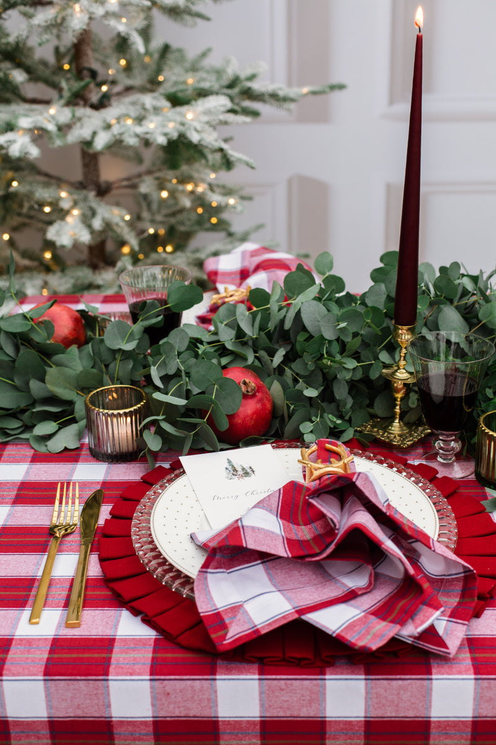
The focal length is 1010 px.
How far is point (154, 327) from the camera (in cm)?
118.8
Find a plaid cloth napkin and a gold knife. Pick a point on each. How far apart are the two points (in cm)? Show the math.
Plaid cloth napkin: at (333, 570), depth ≈ 85.9 cm
Gold knife: at (83, 557), depth ≈ 91.9 cm
Offset in the image plane ≈ 22.2 cm
Depth offset = 91.9 - 85.9 = 6.0 cm
Total distance = √(offset in the image plane² + depth offset²) = √(22.2² + 6.0²) = 23.0 cm
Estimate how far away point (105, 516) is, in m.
0.995
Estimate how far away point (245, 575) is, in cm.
85.0
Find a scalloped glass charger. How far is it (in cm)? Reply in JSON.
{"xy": [189, 518], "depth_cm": 95.1}
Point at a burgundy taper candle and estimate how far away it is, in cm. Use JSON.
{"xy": [410, 200], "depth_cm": 102.1}
